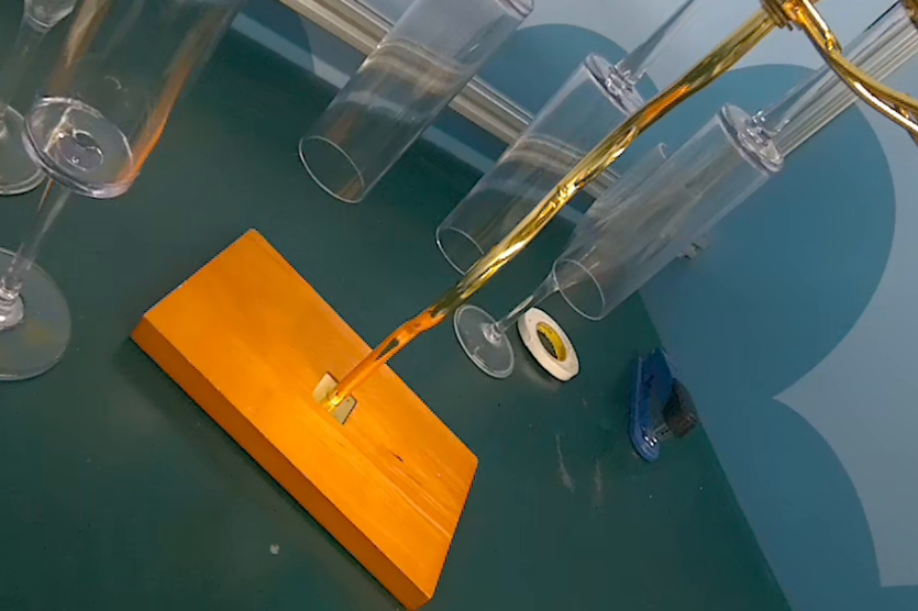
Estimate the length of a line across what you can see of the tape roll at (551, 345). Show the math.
Real span ≈ 7.2 cm
Edge pixels: (523, 315), (575, 375)
Apparent span = √((575 - 523)² + (375 - 315)²) = 79 px
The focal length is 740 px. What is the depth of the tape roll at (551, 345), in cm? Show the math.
Distance from the camera = focal length · real span / apparent span = 740 · 7.2 / 79 = 67.4 cm
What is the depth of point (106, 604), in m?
0.306
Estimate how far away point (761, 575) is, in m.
0.753
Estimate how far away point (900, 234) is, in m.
0.810
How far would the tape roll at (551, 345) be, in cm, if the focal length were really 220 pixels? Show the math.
Distance from the camera = focal length · real span / apparent span = 220 · 7.2 / 79 = 20.1 cm
